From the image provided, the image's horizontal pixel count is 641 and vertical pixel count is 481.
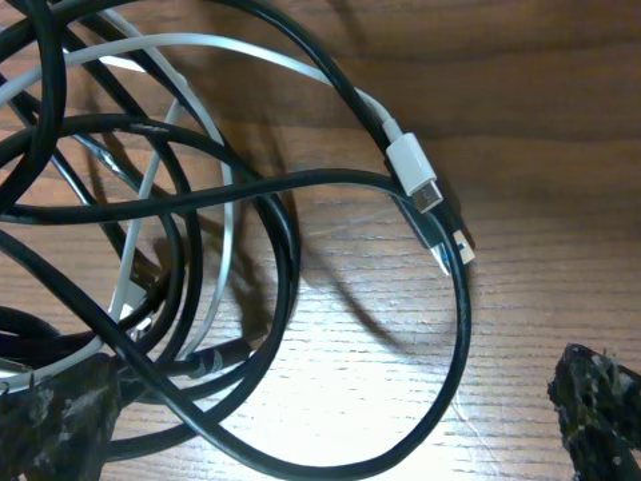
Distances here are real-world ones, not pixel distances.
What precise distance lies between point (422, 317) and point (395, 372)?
0.93 inches

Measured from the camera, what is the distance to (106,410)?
0.091 meters

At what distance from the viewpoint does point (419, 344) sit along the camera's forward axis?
6.27 inches

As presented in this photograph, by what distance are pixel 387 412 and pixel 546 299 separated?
2.80 inches

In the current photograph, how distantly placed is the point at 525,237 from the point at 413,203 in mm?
42

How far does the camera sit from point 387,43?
0.490 ft

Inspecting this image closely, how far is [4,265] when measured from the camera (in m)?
0.191

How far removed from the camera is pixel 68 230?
0.601ft

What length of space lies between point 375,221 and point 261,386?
3.17 inches

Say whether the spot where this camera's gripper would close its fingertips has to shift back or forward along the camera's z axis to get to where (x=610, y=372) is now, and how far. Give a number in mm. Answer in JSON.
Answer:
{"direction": "back", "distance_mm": 18}

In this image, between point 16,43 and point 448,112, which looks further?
point 448,112

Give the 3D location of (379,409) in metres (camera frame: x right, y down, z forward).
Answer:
(0.023, 0.065, 0.165)

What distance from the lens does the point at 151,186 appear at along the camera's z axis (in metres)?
0.171

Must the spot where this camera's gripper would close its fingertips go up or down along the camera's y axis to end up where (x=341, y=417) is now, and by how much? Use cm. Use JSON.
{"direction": "down", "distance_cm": 3.5}

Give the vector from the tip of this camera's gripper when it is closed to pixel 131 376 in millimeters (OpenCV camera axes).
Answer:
(-48, -1, 12)

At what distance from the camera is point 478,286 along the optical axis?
0.153m

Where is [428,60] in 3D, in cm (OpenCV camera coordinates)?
(3.7, -6.2, 14.8)

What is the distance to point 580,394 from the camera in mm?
84

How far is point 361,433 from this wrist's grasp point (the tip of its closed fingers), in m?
0.084

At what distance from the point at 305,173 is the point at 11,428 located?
0.105 meters

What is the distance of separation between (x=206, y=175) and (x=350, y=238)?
0.200 feet

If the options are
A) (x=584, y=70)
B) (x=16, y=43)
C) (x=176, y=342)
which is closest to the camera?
(x=16, y=43)

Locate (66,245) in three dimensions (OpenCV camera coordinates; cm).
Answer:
(-10.8, 0.2, 18.4)

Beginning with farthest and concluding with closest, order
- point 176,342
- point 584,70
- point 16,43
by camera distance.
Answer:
point 176,342 > point 584,70 > point 16,43

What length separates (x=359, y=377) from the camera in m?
0.165

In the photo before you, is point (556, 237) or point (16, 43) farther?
point (556, 237)

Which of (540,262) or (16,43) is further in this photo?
(540,262)
